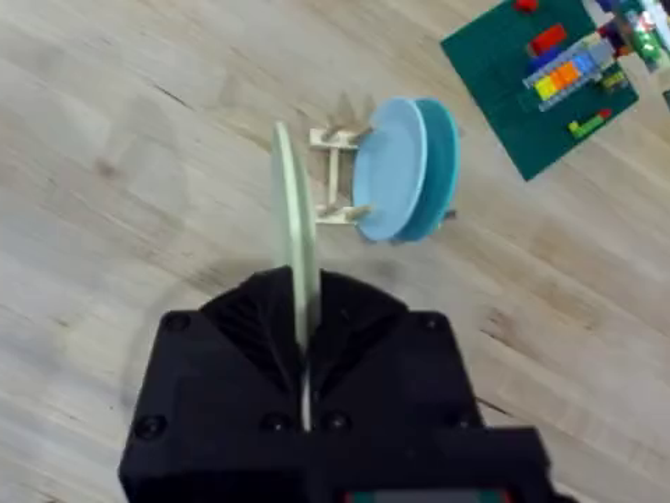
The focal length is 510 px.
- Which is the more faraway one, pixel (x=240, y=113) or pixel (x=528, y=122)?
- Pixel (x=528, y=122) is the more distant one.
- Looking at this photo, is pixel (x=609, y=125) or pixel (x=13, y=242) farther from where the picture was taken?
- Pixel (x=609, y=125) is the farther one.
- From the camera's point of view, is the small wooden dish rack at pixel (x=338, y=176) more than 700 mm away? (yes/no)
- no
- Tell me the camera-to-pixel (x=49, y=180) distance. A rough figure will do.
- Close to 402 mm.
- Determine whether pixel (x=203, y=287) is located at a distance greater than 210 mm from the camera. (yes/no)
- yes
